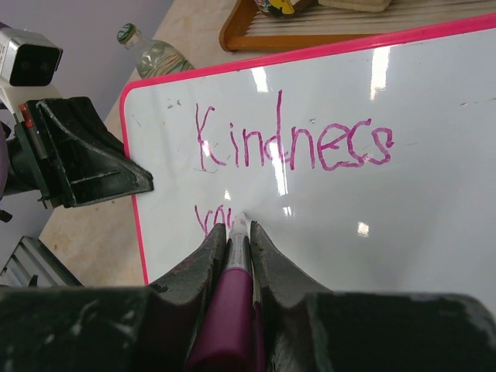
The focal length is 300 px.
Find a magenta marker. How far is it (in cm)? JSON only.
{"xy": [222, 346], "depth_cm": 6.7}
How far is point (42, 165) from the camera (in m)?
0.274
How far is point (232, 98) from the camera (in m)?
0.205
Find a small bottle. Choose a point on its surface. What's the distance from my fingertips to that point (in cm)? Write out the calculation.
Where the fingertips would meet: at (240, 230), depth ≈ 14.9 cm
Small bottle: at (157, 58), depth ≈ 39.6 cm
Forward = object depth − fingertip depth = 39.6 − 14.9 = 24.7 cm
Right of the fingertips ≈ -11.5 cm
Down from the fingertips ≈ -19.1 cm
Distance = √(forward² + right² + down²) = √(24.7² + (-11.5)² + (-19.1)²) = 33.3 cm
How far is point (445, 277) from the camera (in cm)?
15.1
